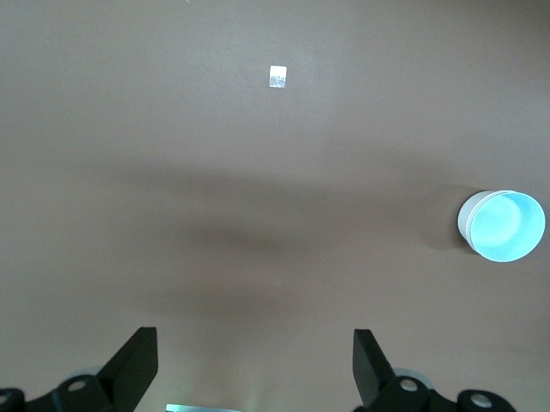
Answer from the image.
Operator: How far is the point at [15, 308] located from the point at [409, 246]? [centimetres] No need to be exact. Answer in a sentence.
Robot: The actual distance between the point at [15, 308] and the point at [409, 246] is close to 70 cm.
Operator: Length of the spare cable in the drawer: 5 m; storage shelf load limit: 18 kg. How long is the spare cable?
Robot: The spare cable is 5 m long.
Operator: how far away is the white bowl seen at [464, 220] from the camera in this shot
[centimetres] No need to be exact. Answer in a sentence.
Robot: The z-distance from the camera to the white bowl seen at [464, 220] is 57 cm.
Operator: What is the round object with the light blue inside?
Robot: It looks like a cup or small bowl.
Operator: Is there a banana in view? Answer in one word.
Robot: No
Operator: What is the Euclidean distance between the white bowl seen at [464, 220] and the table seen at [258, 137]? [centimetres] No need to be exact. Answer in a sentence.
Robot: From the white bowl seen at [464, 220] to the table seen at [258, 137] it is 38 cm.
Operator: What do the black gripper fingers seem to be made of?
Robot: They seem to be made of plastic.
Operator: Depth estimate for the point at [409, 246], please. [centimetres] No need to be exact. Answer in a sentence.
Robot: The distance between the lens and the point at [409, 246] is 61 cm.
